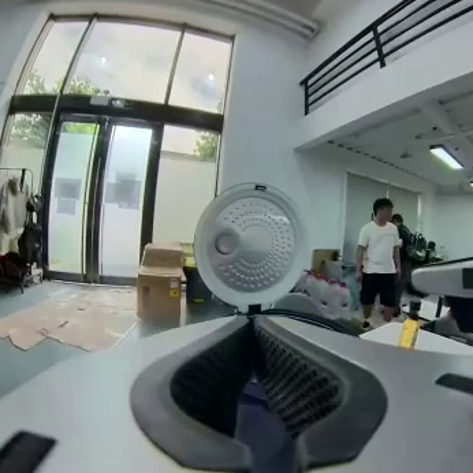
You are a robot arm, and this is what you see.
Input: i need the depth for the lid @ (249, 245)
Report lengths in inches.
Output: Somewhere near 18.5 inches.
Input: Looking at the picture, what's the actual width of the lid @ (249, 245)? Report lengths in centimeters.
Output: Around 27.3 centimeters across.
